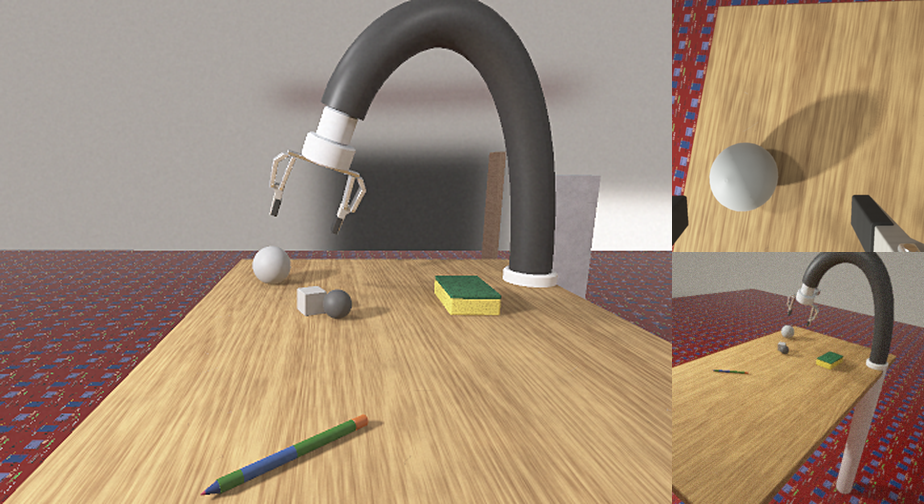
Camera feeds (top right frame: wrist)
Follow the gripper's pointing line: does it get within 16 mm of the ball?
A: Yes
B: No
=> B
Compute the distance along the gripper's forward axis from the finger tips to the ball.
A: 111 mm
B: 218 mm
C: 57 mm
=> C
